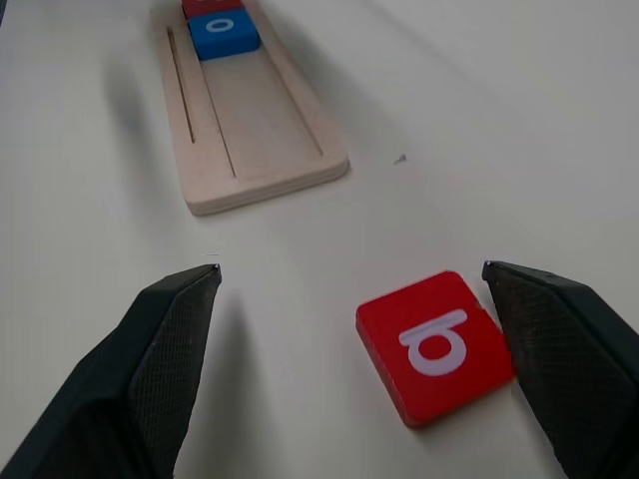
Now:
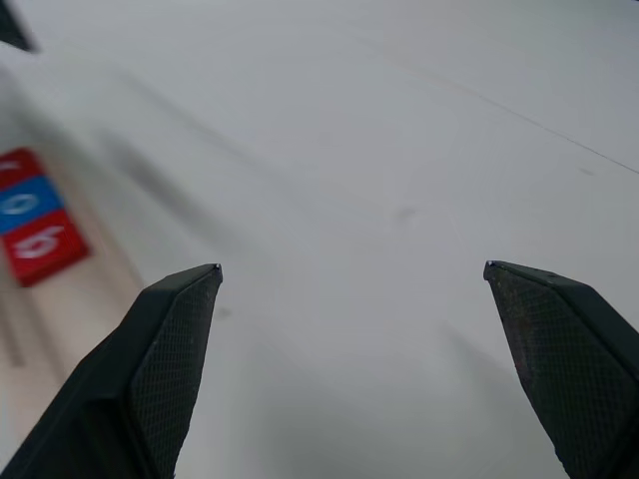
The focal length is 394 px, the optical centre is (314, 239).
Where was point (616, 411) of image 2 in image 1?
on the gripper
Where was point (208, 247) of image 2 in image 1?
[427, 146]
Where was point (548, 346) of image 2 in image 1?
on the gripper
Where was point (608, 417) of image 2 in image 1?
on the gripper
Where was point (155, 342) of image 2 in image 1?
on the gripper
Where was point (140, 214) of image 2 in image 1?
[355, 97]
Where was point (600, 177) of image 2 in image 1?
out of view
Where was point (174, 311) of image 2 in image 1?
on the gripper
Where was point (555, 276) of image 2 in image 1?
on the gripper
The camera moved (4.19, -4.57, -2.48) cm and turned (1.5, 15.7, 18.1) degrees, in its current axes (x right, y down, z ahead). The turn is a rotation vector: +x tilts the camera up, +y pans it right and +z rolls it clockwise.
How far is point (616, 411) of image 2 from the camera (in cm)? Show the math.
In image 1: it moves with the camera, so can't triangulate
Estimated depth ≈ 5.9 cm
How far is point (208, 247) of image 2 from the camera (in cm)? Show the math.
In image 1: (427, 146)
Lens distortion: small
Corrected for the turn = (427, 146) rotated by (-1.5, -15.7, -18.1) degrees = (286, 146)
Parallax in y = 146 - 247 = -101 px
Pixels from centre = 146 - 239 = -93 px
Depth = (focal length * move down - pixels from centre * move ahead) / parallax = (394 * (-4.57) - (-93) * (-2.48)) / (-101) = (-1800.58 - 230.64) / (-101) = -2031.22 / (-101) = 20.1 cm
